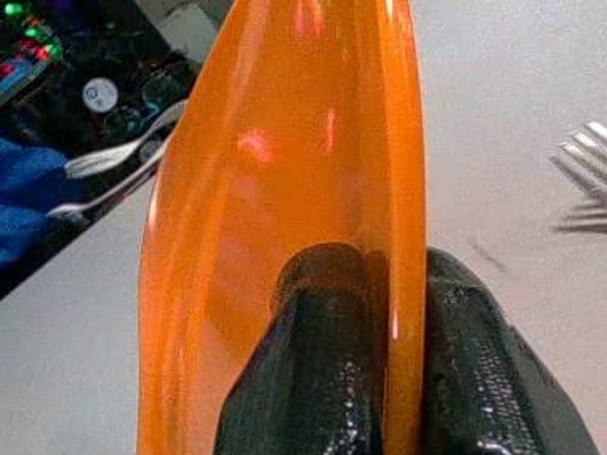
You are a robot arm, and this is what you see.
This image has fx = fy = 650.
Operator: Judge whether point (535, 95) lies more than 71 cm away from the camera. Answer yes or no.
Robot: no
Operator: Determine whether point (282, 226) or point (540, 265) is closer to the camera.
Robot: point (282, 226)
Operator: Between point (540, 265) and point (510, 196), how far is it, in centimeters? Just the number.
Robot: 4.5
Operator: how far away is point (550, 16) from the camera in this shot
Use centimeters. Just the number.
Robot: 36.7
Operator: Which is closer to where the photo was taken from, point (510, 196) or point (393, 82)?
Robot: point (393, 82)
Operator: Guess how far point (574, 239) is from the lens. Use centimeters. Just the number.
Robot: 21.9
